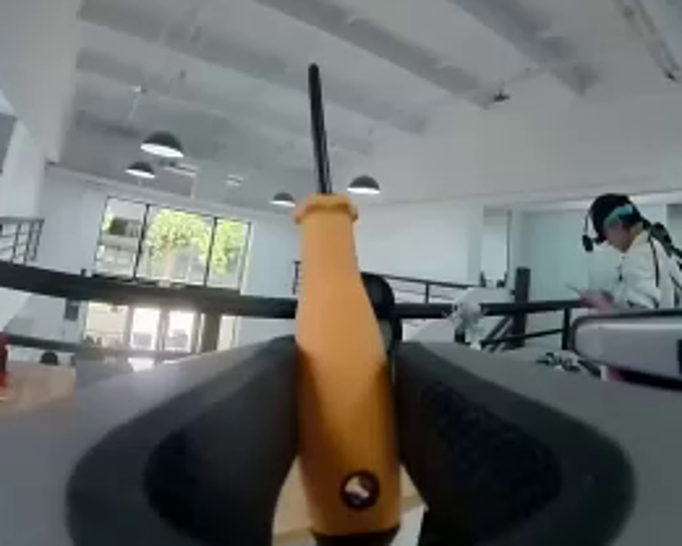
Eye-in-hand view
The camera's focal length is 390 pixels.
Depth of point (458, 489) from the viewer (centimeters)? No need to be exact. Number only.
10

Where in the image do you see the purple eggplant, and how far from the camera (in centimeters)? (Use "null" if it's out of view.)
null

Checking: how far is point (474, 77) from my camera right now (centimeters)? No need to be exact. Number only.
474

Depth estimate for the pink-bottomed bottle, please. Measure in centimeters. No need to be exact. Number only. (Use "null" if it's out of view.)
null

